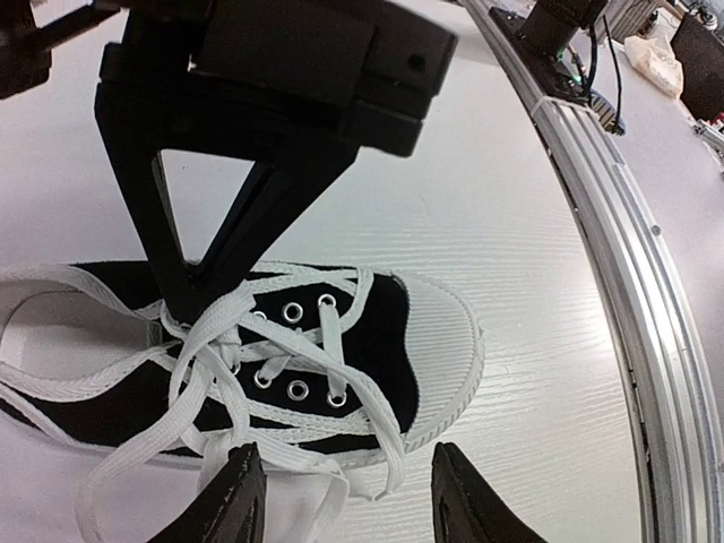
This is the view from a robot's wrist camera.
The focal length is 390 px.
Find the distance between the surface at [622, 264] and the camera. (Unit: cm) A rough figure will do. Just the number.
28
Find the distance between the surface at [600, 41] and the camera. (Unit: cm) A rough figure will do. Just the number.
54
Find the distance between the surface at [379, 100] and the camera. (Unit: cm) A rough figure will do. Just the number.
7
